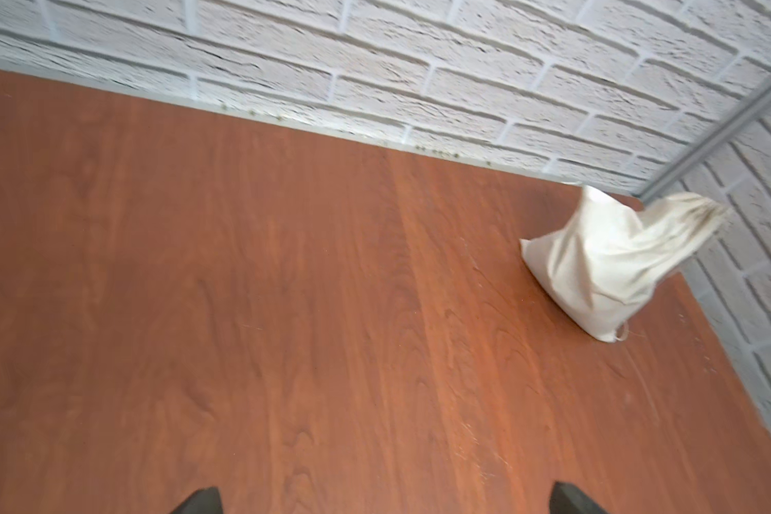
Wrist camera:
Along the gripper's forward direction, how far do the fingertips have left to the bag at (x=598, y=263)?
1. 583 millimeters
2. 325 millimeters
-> 2.
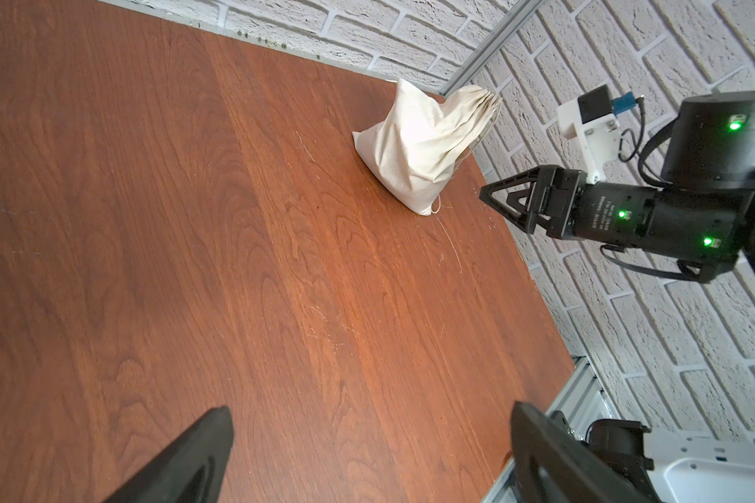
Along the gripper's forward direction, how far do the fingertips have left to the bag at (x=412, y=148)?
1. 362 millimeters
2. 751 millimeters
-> 1.
